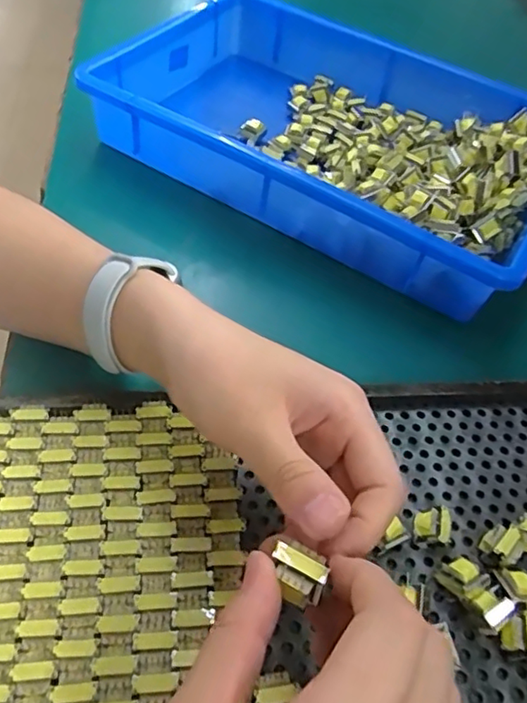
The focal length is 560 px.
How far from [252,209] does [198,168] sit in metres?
0.05

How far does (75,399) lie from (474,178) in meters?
0.33

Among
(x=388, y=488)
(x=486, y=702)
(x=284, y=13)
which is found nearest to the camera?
(x=388, y=488)

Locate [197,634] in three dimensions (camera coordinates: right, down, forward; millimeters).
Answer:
(-30, 127, 251)

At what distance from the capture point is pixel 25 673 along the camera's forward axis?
231 mm

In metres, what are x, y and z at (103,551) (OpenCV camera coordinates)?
(-0.078, 0.096, 0.265)

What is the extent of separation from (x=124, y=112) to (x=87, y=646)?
370mm

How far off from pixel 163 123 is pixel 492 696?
40.7cm

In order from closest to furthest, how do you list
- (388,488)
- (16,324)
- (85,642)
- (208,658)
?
(208,658) → (388,488) → (85,642) → (16,324)

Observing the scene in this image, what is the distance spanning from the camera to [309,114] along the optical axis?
1.696 ft

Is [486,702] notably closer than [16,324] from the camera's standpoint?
Yes

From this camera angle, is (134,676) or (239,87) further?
(239,87)

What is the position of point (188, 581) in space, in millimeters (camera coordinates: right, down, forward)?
(-36, 109, 263)

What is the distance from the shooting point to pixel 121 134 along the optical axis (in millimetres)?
452

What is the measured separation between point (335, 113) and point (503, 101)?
0.475 feet

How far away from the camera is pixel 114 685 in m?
0.23

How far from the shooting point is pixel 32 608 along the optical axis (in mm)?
246

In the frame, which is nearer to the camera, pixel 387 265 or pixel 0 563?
pixel 0 563

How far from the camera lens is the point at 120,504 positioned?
0.28 metres

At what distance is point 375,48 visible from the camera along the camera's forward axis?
52.4 centimetres

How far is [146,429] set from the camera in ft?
1.00

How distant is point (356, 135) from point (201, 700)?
1.493 ft

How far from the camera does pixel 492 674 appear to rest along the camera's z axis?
274mm
